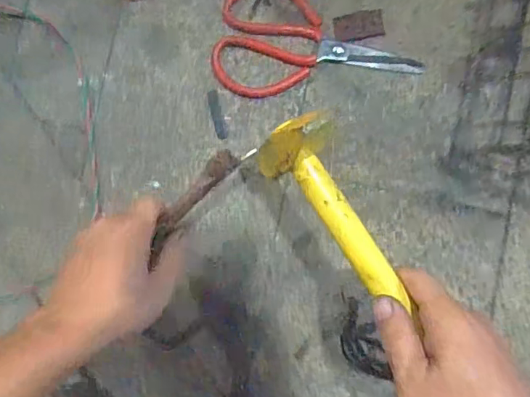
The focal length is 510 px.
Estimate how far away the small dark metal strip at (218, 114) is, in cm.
49.5
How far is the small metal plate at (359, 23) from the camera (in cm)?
48.3
